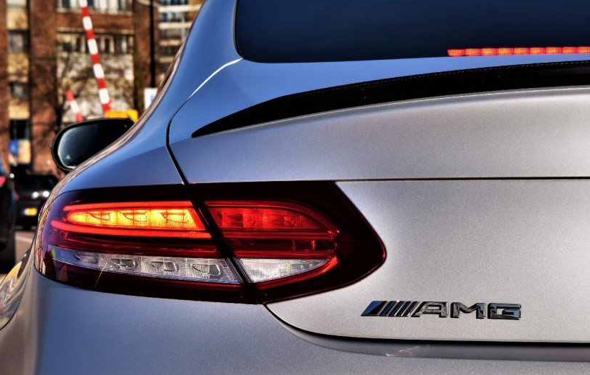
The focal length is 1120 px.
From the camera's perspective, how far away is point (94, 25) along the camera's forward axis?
67704 mm

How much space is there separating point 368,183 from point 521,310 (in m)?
0.29

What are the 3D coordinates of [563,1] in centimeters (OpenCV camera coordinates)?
(58, -40, 249)

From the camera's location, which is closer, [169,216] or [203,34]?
[169,216]

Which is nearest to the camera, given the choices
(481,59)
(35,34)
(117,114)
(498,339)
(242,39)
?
(498,339)

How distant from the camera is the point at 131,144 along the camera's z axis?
1.97 m

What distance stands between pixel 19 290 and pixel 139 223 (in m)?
0.39

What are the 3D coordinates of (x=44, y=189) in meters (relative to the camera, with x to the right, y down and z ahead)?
(-6.06, 0.04, 26.94)

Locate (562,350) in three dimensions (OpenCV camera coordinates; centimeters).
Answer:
(38, 23, 160)

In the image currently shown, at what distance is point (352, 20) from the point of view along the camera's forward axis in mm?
2478

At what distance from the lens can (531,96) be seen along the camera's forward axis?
5.40ft

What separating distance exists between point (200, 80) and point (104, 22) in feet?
232

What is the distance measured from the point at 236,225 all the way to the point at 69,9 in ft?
239

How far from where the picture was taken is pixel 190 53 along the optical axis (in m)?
2.42

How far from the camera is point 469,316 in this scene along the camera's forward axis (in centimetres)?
162

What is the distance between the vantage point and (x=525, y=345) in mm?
1611

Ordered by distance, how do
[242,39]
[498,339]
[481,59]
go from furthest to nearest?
[242,39], [481,59], [498,339]

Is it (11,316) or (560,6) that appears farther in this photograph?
(560,6)

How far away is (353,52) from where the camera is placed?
2.26 meters

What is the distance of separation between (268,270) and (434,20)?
36.3 inches

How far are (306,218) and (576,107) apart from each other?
0.42 meters

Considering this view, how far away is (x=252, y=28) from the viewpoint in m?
2.48

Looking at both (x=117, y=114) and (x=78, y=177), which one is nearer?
(x=78, y=177)
